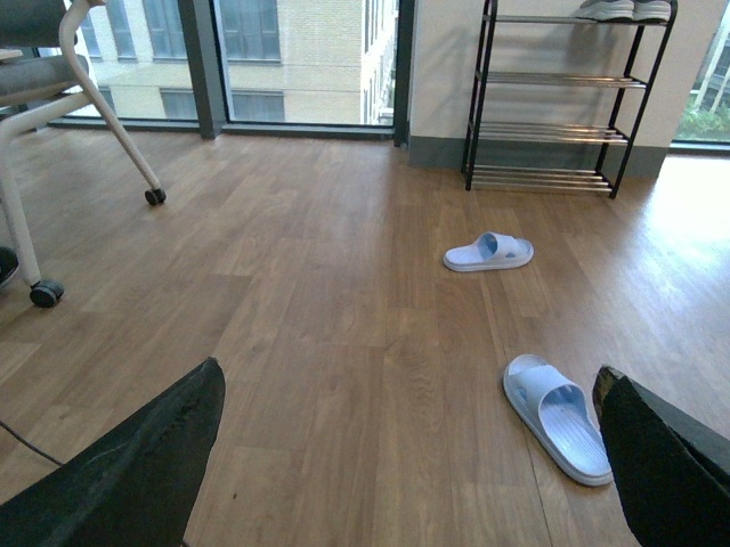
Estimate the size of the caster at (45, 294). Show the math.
True size: about 5.9 cm
Edges: (39, 307), (52, 280)
Apparent size = sqrt((52 - 39)^2 + (307 - 280)^2) = 30 px
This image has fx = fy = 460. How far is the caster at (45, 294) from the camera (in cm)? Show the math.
Depth = focal length * true size / apparent size = 460 * 5.9 / 30 = 90.5 cm
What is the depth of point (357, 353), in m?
0.836
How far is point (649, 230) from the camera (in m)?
1.275
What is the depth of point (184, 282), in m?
1.027
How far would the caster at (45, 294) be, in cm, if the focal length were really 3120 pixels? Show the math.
Depth = focal length * true size / apparent size = 3120 * 5.9 / 30 = 613.6 cm
